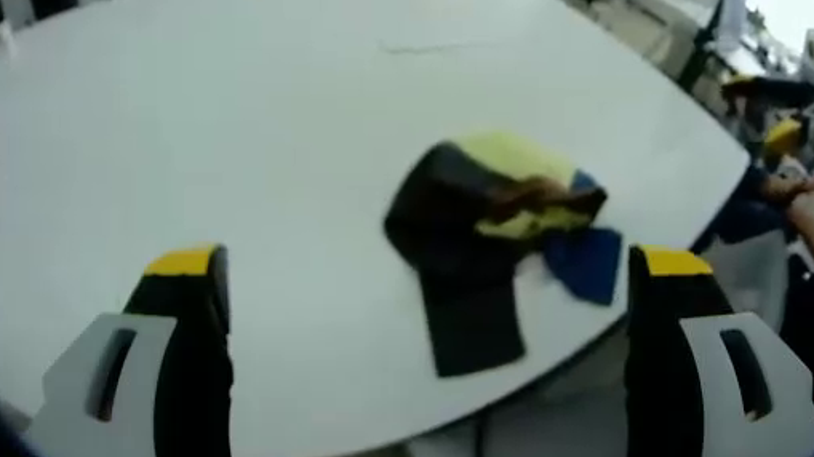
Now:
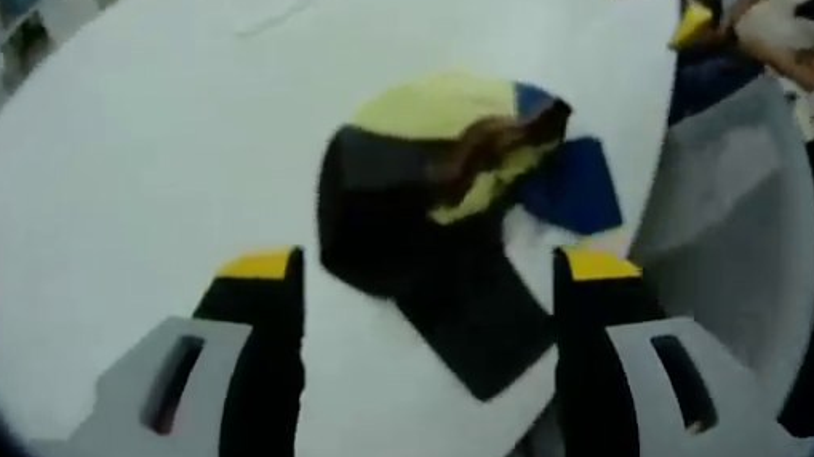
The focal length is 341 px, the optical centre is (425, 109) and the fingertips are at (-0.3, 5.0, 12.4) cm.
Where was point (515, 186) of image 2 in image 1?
[545, 236]
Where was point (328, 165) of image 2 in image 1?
[425, 160]
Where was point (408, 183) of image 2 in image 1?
[475, 190]
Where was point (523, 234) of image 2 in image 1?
[534, 274]
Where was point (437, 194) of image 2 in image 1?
[489, 210]
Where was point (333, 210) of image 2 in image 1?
[416, 189]
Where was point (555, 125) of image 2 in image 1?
[590, 205]
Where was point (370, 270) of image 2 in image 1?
[418, 241]
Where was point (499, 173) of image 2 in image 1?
[537, 218]
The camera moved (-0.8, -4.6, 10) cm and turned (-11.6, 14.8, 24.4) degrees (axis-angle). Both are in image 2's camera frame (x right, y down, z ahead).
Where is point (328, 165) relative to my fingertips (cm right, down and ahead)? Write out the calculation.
Same point in image 1: (425, 160)
Lens distortion: small
Without the rotation = (425, 160) rotated by (11.6, -14.8, -24.4) degrees = (345, 107)
Disparity in y = 107 - 165 = -58 px
Pixels from centre = 107 - 109 = -2 px
Depth = (focal length · move down - pixels from centre · move ahead) / disparity = (341 · (-4.6) - (-2) · 10) / (-58) = (-1568.6 - (-20)) / (-58) = -1548.6 / (-58) = 26.7 cm
Right of the camera ≈ -7.9 cm
Down from the camera ≈ 4.6 cm
Offset = (right, down, depth) - fingertips = (-7.9, 4.6, 26.7) - (-0.3, 5.0, 12.4) = (-7.6, -0.4, 14.3) cm
Between the fingers? no
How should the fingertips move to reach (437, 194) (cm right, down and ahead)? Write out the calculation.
Same point in image 1: (489, 210)
Lens distortion: small
Without the rotation = (489, 210) rotated by (11.6, -14.8, -24.4) degrees = (422, 123)
Disparity in y = 123 - 194 = -71 px
Pixels from centre = 123 - 109 = 14 px
Depth = (focal length · move down - pixels from centre · move ahead) / disparity = (341 · (-4.6) - 14 · 10) / (-71) = (-1568.6 - 140) / (-71) = -1708.6 / (-71) = 24.1 cm
Right of the camera ≈ 0.8 cm
Down from the camera ≈ 6.2 cm
Offset = (right, down, depth) - fingertips = (0.8, 6.2, 24.1) - (-0.3, 5.0, 12.4) = (1.1, 1.2, 11.7) cm
Between the fingers? no
